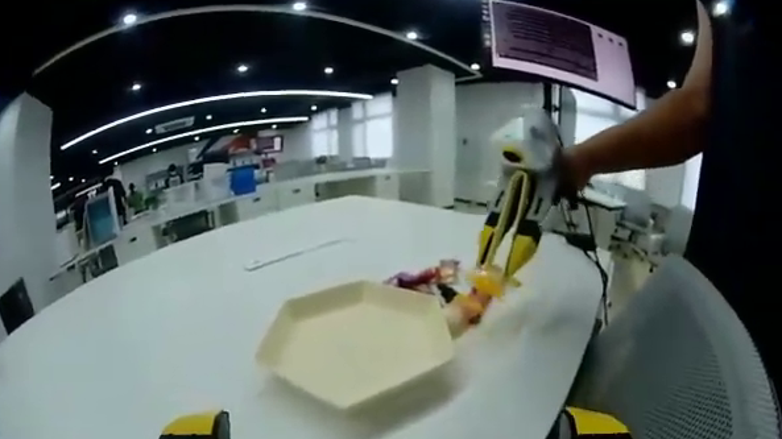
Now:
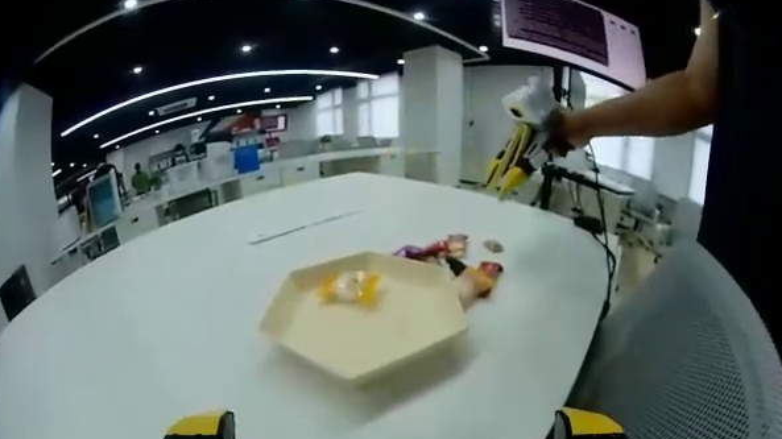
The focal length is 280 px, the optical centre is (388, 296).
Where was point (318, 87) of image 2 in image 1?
[313, 108]
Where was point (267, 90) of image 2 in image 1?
[263, 110]
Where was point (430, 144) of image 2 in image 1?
[424, 164]
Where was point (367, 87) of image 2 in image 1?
[361, 107]
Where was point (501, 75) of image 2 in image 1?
[493, 93]
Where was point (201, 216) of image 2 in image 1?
[198, 240]
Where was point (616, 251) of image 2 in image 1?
[608, 268]
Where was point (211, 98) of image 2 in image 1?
[209, 117]
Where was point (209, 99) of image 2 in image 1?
[206, 118]
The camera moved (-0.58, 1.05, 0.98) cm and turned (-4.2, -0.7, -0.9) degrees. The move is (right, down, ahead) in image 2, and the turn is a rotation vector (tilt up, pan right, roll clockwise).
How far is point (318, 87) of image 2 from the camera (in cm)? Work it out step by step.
In image 1: (313, 108)
Lens distortion: too large to triangulate
Estimated depth ≈ 495.2 cm
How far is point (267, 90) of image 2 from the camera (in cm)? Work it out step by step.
In image 1: (263, 110)
Lens distortion: too large to triangulate
Estimated depth ≈ 465.9 cm
